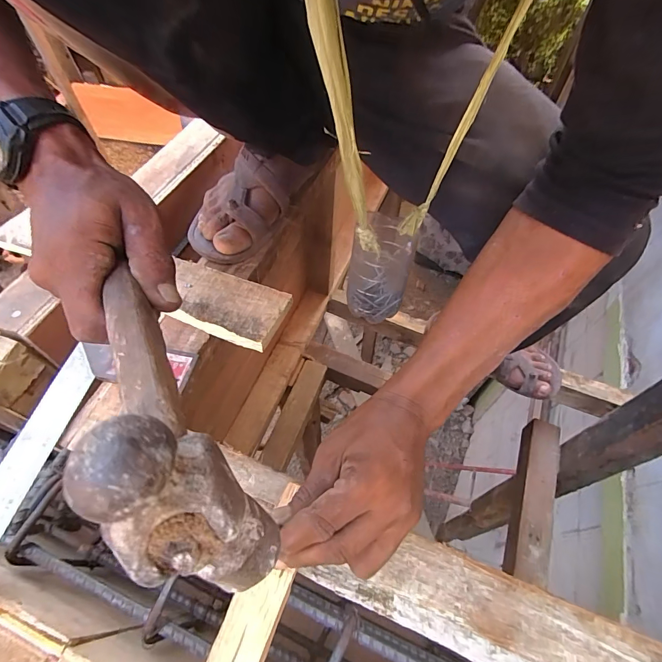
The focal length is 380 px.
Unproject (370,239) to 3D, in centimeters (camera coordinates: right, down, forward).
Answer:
(3.5, -8.2, 33.7)

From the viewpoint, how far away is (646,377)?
1.080 meters

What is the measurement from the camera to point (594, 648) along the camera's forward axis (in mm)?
250

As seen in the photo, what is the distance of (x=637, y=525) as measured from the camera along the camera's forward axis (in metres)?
0.920

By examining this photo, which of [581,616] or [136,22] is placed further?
[581,616]

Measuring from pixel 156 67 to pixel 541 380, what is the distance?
71.4cm

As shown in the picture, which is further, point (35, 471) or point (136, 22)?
point (35, 471)

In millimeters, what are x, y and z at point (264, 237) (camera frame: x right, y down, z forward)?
(-79, -110, 444)

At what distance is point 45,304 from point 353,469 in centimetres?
37.0

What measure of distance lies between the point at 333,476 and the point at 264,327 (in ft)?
0.531

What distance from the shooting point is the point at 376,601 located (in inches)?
10.60

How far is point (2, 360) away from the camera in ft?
1.199

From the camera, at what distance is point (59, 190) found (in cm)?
22.0

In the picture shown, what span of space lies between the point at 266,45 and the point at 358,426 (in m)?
0.322

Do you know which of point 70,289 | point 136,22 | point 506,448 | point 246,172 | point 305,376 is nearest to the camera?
point 70,289

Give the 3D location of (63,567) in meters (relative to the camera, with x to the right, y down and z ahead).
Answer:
(-0.231, 0.204, 0.325)

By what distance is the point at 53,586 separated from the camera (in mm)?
332

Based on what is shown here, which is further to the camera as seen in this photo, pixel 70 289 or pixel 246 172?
pixel 246 172

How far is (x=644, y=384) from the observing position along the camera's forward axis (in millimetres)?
1083

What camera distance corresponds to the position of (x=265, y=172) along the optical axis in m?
0.434

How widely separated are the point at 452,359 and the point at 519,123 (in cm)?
22.8

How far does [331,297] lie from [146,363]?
2.372ft

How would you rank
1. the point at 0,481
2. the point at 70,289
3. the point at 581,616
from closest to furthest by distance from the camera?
the point at 70,289
the point at 581,616
the point at 0,481
